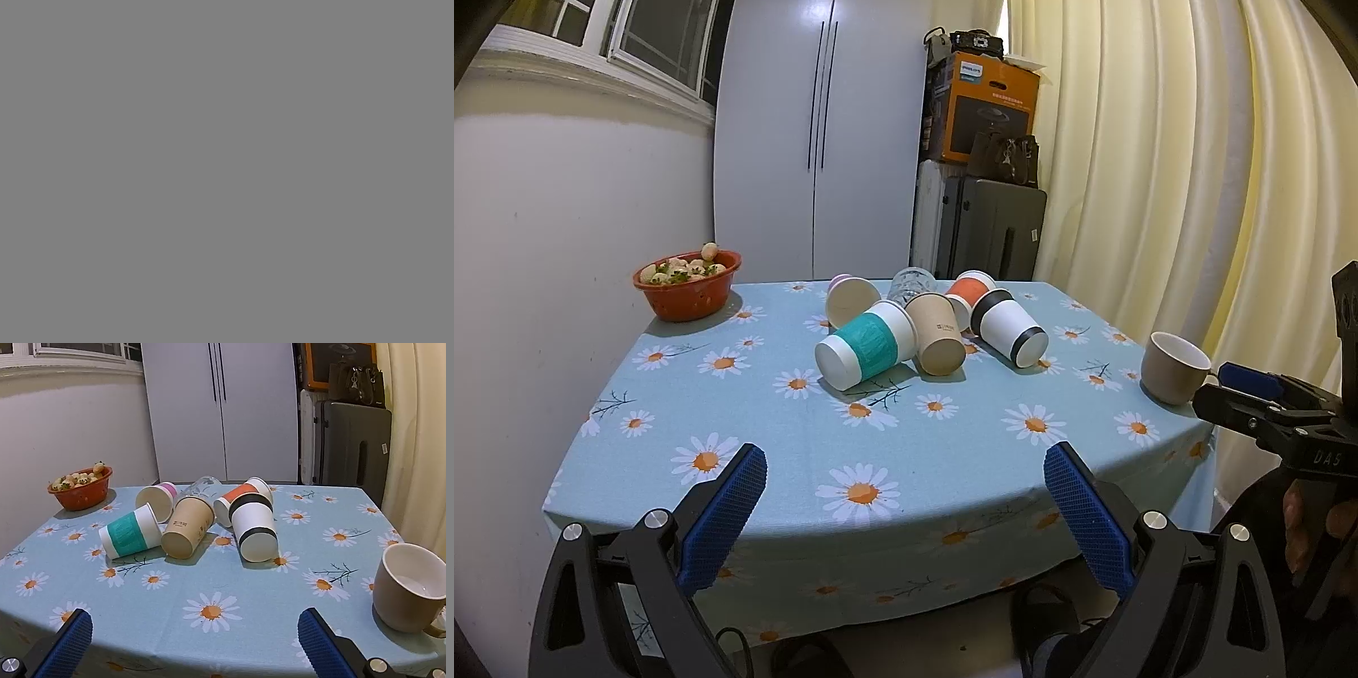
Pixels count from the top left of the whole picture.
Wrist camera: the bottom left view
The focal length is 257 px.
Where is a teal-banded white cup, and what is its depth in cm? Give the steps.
Pixel: (130, 532)
Opposite edges: (103, 545), (158, 522)
Span in the image = √((158 − 103)² + (545 − 522)²) = 60 px
True span ≈ 9.2 cm
Depth = focal length × true span ÷ span in the image = 257 × 9.2 ÷ 60 = 39.4 cm
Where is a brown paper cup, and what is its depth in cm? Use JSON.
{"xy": [188, 528], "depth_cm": 36.6}
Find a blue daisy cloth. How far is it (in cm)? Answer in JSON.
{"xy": [259, 640], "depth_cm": 24.3}
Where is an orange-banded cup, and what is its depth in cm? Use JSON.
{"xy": [230, 499], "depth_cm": 42.9}
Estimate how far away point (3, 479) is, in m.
0.66
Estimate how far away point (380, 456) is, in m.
0.96
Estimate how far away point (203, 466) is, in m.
1.78
